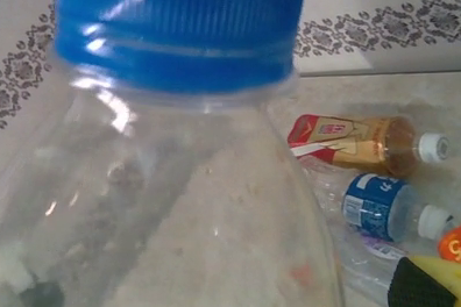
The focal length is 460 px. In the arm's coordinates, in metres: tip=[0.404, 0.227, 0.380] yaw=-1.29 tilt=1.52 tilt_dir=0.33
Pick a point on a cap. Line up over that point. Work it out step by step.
Cap: pixel (434, 143)
Going straight down, the gripper lands: below the picture
Offset right in the picture ≈ 0.072 m
Offset up in the picture ≈ 0.308 m
Picture right, in the arm's axes = (cos(yaw), sin(yaw)) = (cos(-1.29), sin(-1.29)) = (0.277, -0.961)
Picture up, in the arm's axes = (-sin(yaw), cos(yaw)) = (0.961, 0.277)
Move = offset right * picture right + offset up * picture up = 0.072 * (0.277, -0.961) + 0.308 * (0.961, 0.277) = (0.316, 0.016) m
Target = tip + move = (0.404, 0.227) + (0.316, 0.016) = (0.720, 0.243) m
Length of the move = sqrt(0.316^2 + 0.016^2) = 0.316 m
Already lined up (within 0.02 m)? 0.316 >= 0.02, so no
